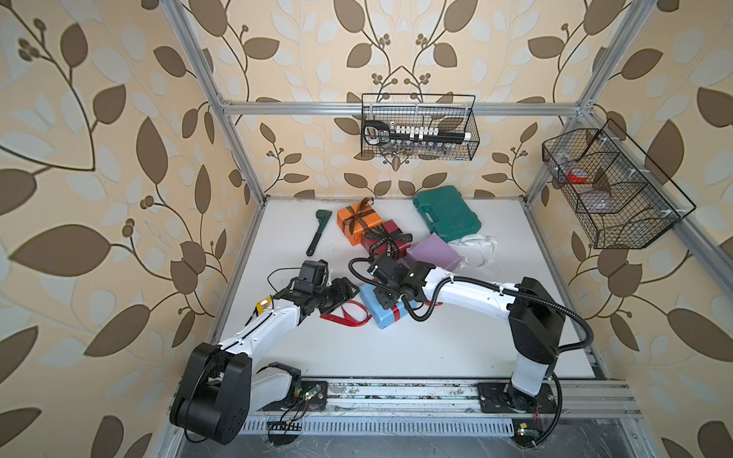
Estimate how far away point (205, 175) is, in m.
0.895
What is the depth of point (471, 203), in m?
1.218
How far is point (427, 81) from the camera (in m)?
0.880
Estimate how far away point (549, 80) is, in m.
0.870
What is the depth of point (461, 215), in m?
1.106
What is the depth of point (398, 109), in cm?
91.6
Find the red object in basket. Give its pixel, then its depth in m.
(576, 175), 0.818 m
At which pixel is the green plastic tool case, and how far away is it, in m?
(444, 210), 1.128 m
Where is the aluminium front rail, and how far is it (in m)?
(372, 399), 0.762 m
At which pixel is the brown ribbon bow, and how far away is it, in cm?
(363, 210), 108.5 cm
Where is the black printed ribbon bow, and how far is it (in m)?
(373, 233), 0.999 m
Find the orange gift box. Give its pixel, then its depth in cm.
(354, 218), 103.4 cm
